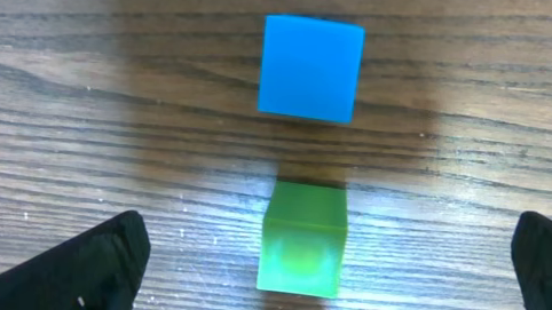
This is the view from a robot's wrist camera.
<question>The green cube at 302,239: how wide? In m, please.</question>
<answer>0.025 m.</answer>
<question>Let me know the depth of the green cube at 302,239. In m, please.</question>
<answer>0.114 m.</answer>
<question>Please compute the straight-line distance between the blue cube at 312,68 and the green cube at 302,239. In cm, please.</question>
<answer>5.2 cm.</answer>
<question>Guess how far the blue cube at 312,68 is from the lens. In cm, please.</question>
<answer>10.1 cm.</answer>
